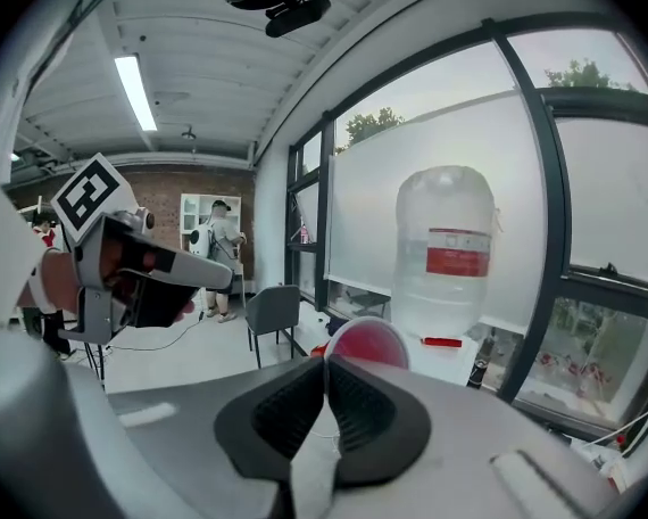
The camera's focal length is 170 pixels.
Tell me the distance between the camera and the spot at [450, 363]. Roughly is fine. 1 ft
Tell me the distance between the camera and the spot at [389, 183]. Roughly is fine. 4 ft
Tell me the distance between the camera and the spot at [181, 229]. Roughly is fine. 8 ft
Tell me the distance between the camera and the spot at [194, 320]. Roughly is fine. 7 ft
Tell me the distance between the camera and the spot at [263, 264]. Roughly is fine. 9 ft
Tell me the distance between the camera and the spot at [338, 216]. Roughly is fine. 5 ft
